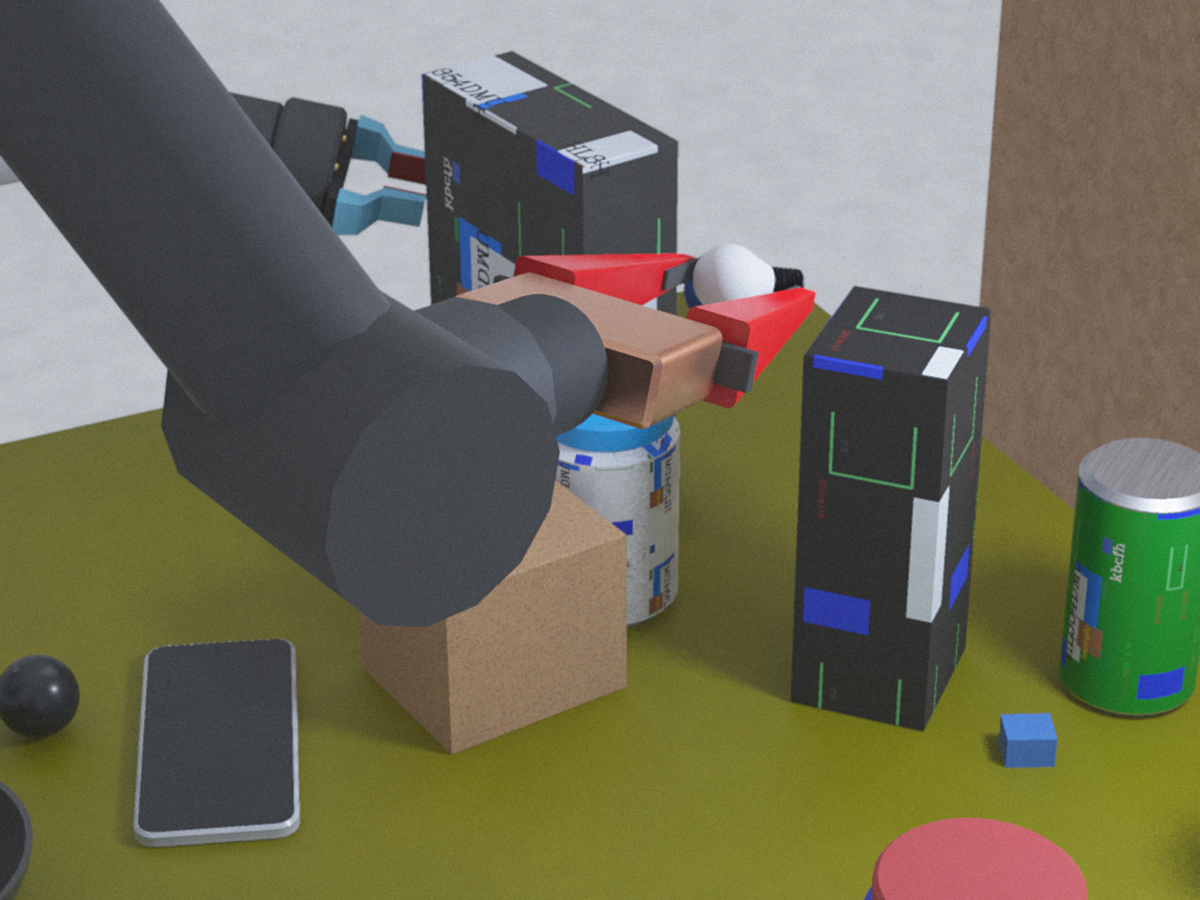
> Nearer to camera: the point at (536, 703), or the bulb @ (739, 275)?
bulb @ (739, 275)
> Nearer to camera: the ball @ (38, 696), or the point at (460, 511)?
point at (460, 511)
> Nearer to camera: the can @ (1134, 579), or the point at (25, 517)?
can @ (1134, 579)
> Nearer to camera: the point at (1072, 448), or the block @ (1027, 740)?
block @ (1027, 740)
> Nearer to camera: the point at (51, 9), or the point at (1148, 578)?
point at (51, 9)
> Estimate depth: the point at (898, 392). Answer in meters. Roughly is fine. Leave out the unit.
1.2
